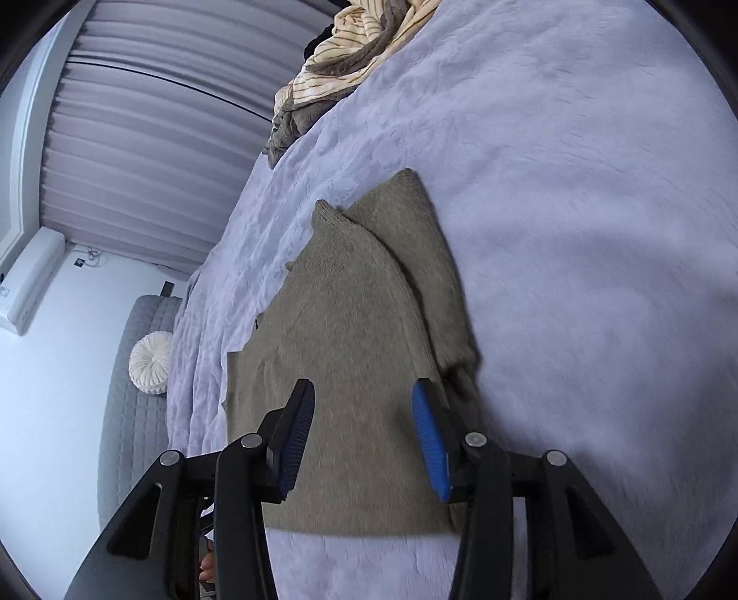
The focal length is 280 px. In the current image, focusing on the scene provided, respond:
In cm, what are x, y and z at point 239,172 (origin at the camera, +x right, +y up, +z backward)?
(-78.3, 90.9, -153.1)

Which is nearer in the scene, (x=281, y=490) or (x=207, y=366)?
(x=281, y=490)

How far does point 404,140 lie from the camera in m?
0.201

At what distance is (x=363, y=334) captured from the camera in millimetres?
188

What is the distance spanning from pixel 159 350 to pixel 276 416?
5.098ft

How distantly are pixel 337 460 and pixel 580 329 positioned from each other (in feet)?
0.537

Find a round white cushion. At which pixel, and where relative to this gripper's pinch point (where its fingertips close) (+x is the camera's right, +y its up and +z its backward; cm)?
[150,365], offset (-111.3, -23.1, -104.1)

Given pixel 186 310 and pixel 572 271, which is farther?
pixel 186 310

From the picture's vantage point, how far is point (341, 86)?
1.119ft

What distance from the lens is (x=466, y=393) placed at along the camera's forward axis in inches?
4.75

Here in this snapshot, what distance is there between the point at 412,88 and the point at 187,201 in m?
1.929

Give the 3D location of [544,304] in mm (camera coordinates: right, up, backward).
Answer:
(76, 4, -100)

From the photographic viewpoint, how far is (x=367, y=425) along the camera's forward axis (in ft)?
0.535

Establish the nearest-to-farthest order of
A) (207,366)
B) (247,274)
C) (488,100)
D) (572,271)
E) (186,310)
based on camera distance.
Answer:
(572,271), (488,100), (247,274), (207,366), (186,310)

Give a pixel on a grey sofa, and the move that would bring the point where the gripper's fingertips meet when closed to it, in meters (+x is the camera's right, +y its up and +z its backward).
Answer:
[134, 416], offset (-1.190, -0.494, -0.923)

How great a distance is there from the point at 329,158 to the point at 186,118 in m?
1.601

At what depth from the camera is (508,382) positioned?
0.107 m

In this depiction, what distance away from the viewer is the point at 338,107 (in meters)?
0.315

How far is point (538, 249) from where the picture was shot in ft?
0.349
